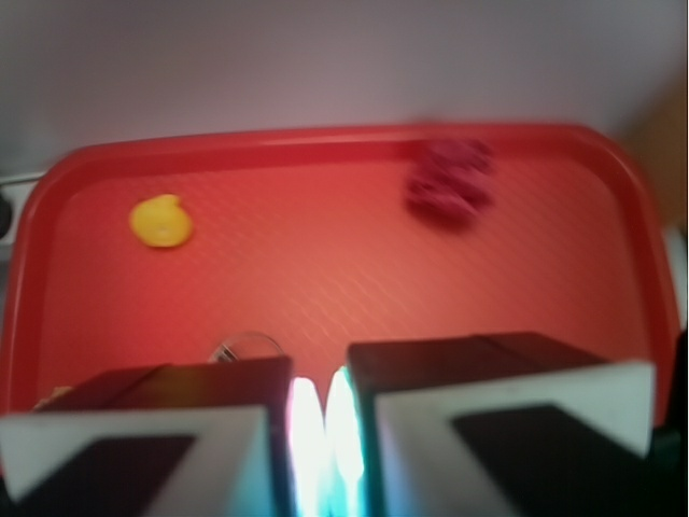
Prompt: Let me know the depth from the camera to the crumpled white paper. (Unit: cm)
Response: I don't see any crumpled white paper in this image.

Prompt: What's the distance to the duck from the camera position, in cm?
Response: The duck sits about 21.1 centimeters away.

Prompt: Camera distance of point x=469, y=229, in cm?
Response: I'd estimate 21.8 centimeters.

